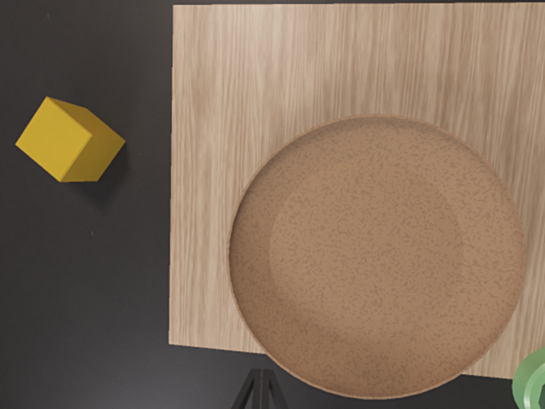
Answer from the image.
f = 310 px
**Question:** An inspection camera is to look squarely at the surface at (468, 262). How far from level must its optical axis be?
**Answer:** 66 degrees.

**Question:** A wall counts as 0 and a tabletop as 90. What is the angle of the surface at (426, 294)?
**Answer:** 90 degrees.

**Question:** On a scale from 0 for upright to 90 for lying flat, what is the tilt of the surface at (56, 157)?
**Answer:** 90 degrees.

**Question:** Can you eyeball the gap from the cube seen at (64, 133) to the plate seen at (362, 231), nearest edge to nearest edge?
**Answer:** 14 cm.

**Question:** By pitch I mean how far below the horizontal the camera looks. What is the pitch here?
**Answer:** 82 degrees.

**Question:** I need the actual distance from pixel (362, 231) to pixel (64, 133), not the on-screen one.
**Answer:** 30 cm.

